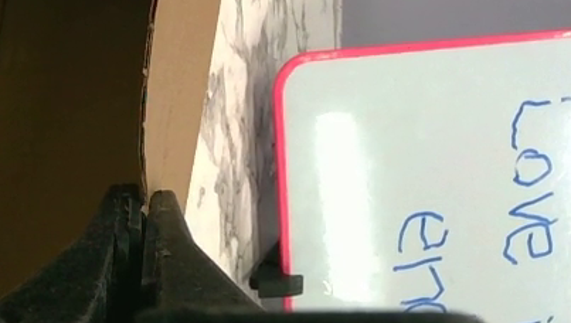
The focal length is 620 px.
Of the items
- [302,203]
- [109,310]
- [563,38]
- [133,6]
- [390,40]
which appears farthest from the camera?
[390,40]

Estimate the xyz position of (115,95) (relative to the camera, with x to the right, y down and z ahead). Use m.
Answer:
(-0.050, -0.019, 0.177)

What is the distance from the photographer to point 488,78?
0.442m

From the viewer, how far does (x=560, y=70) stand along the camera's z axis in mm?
458

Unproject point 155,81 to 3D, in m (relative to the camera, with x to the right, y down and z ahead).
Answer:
(-0.030, -0.018, 0.138)

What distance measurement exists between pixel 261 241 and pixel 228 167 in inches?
3.10

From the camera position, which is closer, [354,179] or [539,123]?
[354,179]

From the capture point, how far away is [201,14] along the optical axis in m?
0.159

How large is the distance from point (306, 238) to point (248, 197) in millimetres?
47

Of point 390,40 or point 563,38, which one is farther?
point 390,40

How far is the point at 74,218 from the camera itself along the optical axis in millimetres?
180

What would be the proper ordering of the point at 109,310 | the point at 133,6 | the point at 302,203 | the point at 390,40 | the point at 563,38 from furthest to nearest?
the point at 390,40 → the point at 563,38 → the point at 302,203 → the point at 133,6 → the point at 109,310

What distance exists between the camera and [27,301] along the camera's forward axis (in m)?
0.076

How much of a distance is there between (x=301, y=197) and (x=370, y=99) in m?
0.078

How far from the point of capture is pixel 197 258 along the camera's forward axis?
0.097 metres

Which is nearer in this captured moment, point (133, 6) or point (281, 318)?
point (281, 318)

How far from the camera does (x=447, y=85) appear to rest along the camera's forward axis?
434mm

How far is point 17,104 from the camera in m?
0.190

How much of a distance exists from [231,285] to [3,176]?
5.22 inches

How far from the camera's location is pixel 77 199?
0.589 feet

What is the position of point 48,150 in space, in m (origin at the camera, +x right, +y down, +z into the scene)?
(-0.074, -0.003, 0.184)

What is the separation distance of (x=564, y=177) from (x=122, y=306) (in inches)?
17.90

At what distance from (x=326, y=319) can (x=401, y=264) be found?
0.430 meters
